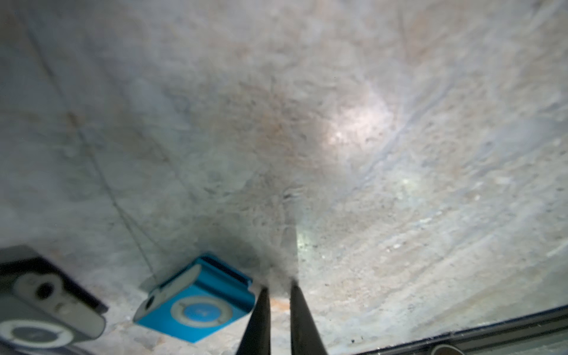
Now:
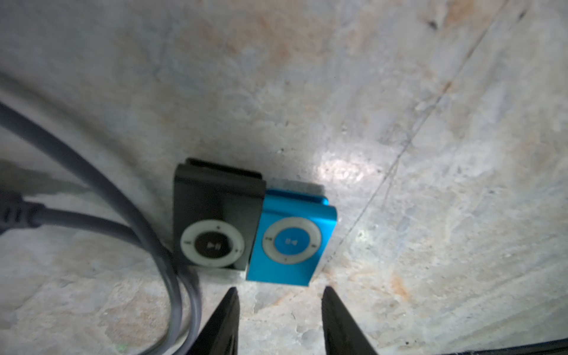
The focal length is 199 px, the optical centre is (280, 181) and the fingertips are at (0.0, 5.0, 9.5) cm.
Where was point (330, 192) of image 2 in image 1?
[89, 256]
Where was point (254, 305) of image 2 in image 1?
[143, 346]
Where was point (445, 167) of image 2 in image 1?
[187, 194]
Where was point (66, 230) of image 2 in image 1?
out of view
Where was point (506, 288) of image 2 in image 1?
[435, 274]
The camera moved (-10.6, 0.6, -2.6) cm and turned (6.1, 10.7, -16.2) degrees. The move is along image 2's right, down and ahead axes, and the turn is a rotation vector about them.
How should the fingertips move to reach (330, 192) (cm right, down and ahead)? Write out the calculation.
Same point in image 1: (89, 256)
Lens distortion: small
With the camera's turn undone = (89, 256) rotated by (-6.1, -10.7, 16.2) degrees = (-32, 223)
Disparity in x = -32 − 330 = -362 px
Pixels from centre = -32 − 280 = -312 px
Depth = (focal length × move right − pixels from centre × move ahead) / disparity = (199 × (-10.6) − (-312) × (-2.6)) / (-362) = (-2109.4 − 811.2) / (-362) = -2920.6 / (-362) = 8.1 cm
Right of the camera = (x − centre x) × depth / focal length = (330 − 280) × 8.1 / 199 = 2.0 cm
Down from the camera = (y − centre y) × depth / focal length = (192 − 181) × 8.1 / 199 = 0.4 cm
From the fingertips = (right, down, depth) − fingertips = (2.0, 0.4, 8.1) − (0.0, 5.0, 9.5) = (2.0, -4.6, -1.4) cm
Between the fingers? no
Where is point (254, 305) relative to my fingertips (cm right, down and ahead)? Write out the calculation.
Same point in image 1: (143, 346)
Lens distortion: small
With the camera's turn undone = (143, 346) rotated by (-6.1, -10.7, 16.2) degrees = (-2, 359)
Disparity in x = -2 − 254 = -256 px
Pixels from centre = -2 − 280 = -282 px
Depth = (focal length × move right − pixels from centre × move ahead) / disparity = (199 × (-10.6) − (-282) × (-2.6)) / (-256) = (-2109.4 − 733.2) / (-256) = -2842.6 / (-256) = 11.1 cm
Right of the camera ≈ -1.4 cm
Down from the camera ≈ 6.5 cm
From the fingertips = (right, down, depth) − fingertips = (-1.4, 6.5, 11.1) − (0.0, 5.0, 9.5) = (-1.4, 1.5, 1.6) cm
Between the fingers? no
